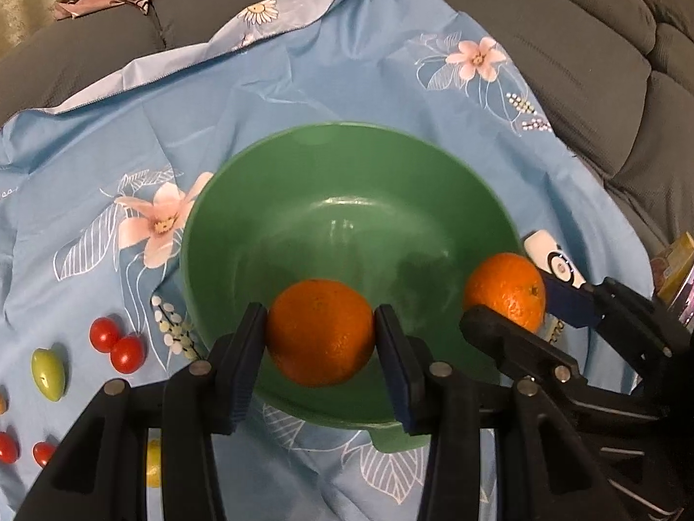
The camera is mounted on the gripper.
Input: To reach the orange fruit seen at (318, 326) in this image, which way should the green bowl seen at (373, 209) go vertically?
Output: Down.
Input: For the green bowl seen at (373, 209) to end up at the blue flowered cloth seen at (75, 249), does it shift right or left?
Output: Left.
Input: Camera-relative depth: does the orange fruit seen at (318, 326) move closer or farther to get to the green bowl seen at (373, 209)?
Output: Farther.
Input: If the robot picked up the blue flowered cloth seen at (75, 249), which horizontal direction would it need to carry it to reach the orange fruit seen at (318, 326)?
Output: Right.
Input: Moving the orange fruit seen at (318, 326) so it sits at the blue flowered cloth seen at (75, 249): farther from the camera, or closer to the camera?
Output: Farther.
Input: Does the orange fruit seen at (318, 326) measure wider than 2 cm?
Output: Yep.
